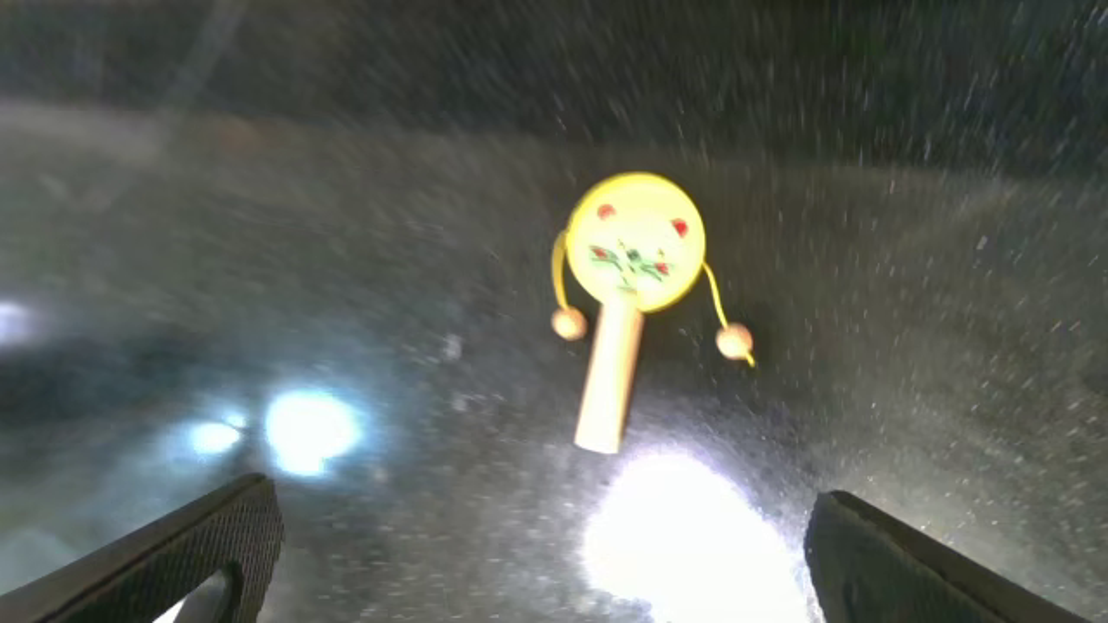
- How long is the tan handle at pixel (606, 400) please? Spell it out.
- Five centimetres
- Depth of the small yellow rattle drum at pixel (629, 243) from the viewer? Spell it out.
- Nineteen centimetres
- How far does the tan handle at pixel (606, 400) lie from the point of view of this shot? Spell it out.
- Nineteen centimetres
- Check whether the tan handle at pixel (606, 400) measures more than 3 centimetres from side to side.
- No
